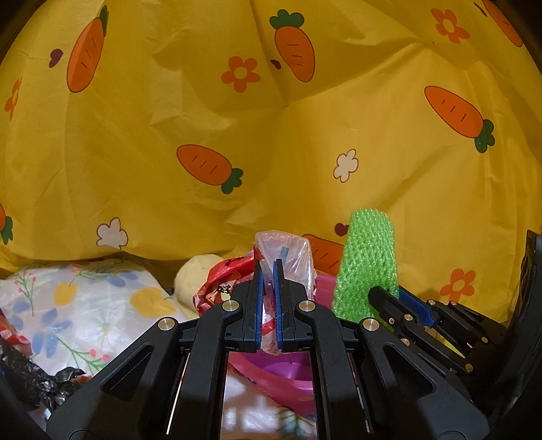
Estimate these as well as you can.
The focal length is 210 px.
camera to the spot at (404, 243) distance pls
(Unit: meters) 0.347 metres
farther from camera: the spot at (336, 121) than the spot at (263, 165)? Nope
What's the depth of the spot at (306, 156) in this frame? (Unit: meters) 0.462 metres
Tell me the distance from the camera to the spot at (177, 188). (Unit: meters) 0.418 metres
